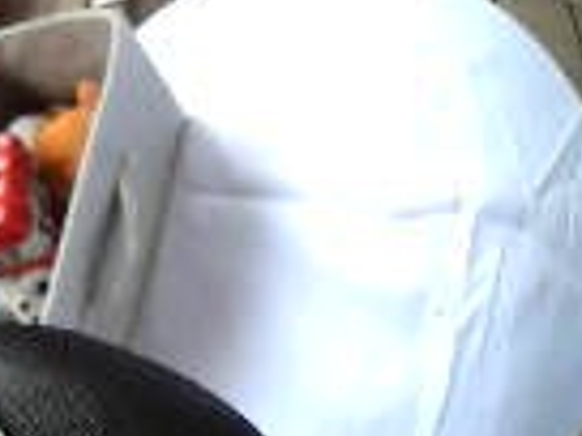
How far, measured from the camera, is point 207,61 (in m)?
0.388

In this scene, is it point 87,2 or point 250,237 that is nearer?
point 250,237

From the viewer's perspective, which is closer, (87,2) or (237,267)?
(237,267)

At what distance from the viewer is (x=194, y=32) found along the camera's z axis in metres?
0.399

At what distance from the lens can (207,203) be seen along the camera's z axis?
348 millimetres

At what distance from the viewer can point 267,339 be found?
321 mm

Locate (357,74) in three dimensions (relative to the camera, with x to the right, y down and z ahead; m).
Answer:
(0.083, -0.146, 0.378)

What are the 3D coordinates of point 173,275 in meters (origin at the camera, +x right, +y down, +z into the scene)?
(-0.113, 0.060, 0.329)

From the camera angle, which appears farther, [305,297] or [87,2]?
[87,2]

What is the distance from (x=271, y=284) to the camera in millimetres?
332

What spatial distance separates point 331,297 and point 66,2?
3.688 feet

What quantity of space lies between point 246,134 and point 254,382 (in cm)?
24.6

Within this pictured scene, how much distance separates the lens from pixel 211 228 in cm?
34.3

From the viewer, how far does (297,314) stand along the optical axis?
1.073 ft

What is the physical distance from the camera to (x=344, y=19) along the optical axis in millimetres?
397

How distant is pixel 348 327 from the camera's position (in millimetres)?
326

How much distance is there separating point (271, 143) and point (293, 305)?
161 mm

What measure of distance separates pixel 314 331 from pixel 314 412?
74 mm

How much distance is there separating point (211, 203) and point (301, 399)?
20.9 centimetres

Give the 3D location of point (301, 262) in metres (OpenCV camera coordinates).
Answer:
(0.011, 0.041, 0.338)

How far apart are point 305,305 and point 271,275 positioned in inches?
1.66
